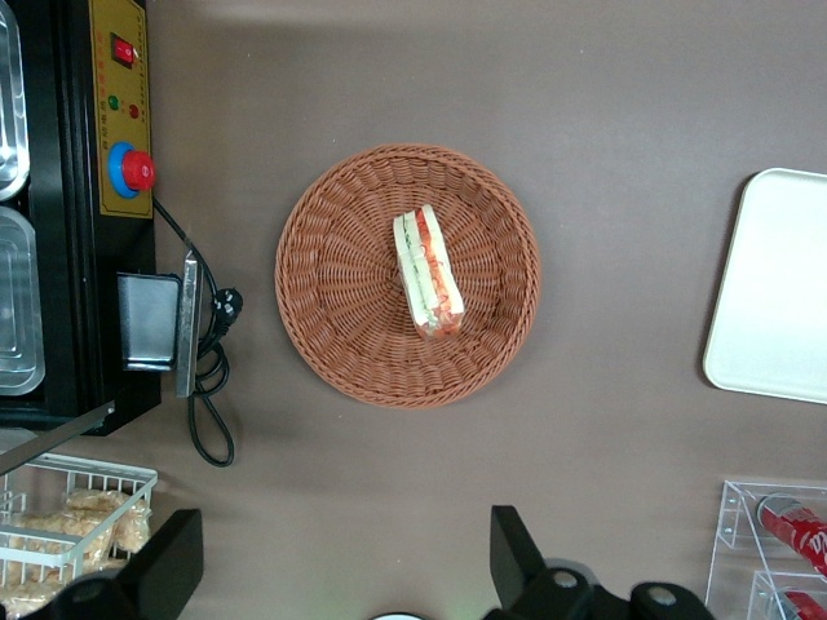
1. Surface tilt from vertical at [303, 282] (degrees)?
38 degrees
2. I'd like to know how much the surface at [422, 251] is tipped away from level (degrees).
41 degrees
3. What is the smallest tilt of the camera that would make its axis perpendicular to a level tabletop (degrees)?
8 degrees
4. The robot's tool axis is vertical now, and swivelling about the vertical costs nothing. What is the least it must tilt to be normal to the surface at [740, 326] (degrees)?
0 degrees
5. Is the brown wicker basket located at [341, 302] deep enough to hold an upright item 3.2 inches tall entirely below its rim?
No
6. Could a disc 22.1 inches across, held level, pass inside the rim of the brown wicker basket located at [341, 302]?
No
